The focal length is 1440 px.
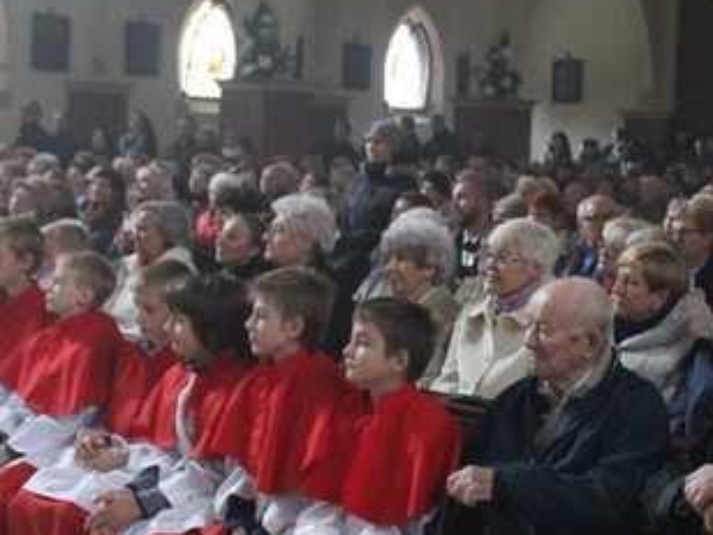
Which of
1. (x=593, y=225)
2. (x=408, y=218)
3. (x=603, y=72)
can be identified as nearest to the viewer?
(x=408, y=218)

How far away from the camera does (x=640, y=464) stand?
3.59m

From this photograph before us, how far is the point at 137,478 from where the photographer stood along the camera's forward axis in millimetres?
4875

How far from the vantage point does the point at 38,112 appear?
17574mm

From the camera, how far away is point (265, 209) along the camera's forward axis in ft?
26.6

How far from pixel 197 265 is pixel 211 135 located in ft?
30.1

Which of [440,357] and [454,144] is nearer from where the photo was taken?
[440,357]

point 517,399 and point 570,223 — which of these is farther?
point 570,223

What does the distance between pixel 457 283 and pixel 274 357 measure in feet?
8.61

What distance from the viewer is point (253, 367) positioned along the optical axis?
4.82 metres

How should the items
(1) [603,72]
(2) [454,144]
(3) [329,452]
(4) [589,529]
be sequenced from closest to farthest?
(4) [589,529], (3) [329,452], (2) [454,144], (1) [603,72]

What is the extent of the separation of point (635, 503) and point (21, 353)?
2.79 m

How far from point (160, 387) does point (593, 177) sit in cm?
855

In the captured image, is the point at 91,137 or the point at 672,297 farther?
the point at 91,137

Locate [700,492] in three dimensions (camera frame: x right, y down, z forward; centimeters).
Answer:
(77, 50, 318)

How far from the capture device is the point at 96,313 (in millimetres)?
5410

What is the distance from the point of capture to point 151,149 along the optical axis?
18.2 meters

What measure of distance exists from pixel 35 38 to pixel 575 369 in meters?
18.6

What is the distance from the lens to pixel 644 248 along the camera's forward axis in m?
4.66

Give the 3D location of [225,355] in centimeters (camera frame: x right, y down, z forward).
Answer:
(-43, 29, 486)

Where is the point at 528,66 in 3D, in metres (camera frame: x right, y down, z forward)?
(2.97, -3.47, 24.68)

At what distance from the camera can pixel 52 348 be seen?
5.41 m

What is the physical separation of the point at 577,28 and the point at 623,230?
63.1 feet
